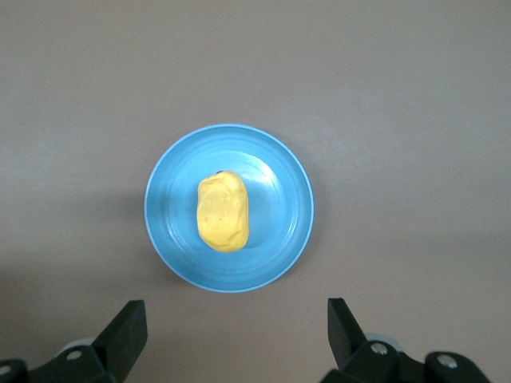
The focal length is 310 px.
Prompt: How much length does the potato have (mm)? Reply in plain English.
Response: I'd say 89 millimetres.

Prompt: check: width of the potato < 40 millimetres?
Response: nope

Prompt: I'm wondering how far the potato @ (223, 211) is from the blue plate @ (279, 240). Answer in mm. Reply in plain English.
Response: Estimated: 85 millimetres.

